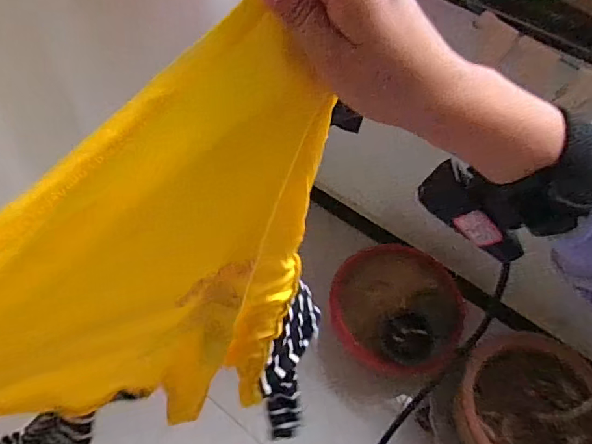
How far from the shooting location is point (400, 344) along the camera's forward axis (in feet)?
3.96

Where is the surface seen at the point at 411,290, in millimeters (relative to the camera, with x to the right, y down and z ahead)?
(297, 173, 1249)

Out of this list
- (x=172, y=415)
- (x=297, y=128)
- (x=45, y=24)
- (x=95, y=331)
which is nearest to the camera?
(x=297, y=128)

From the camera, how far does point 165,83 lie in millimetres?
225

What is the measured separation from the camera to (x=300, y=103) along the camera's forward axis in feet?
0.90

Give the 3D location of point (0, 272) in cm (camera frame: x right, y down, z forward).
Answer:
(-13.9, 2.3, 22.5)

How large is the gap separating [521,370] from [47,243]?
1.10 m

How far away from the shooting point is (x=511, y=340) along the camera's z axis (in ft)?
3.68

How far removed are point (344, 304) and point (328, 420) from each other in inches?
11.54

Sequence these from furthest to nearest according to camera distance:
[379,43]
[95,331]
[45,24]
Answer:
[45,24]
[95,331]
[379,43]

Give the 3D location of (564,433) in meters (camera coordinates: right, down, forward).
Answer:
(0.547, 0.428, 1.015)

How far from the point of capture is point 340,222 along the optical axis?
153.7cm

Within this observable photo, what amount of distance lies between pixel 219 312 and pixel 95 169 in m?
0.23

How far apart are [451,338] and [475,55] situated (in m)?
0.66

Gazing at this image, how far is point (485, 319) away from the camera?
3.869ft

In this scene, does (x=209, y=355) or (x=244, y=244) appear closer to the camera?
(x=244, y=244)

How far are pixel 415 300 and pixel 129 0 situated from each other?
95.1 centimetres

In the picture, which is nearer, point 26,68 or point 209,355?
point 209,355

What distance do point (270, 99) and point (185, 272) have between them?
15.2 cm

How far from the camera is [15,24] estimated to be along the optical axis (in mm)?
586

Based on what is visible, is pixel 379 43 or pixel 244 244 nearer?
pixel 379 43

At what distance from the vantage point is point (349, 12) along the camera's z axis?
8.28 inches

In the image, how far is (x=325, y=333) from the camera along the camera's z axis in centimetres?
135.3
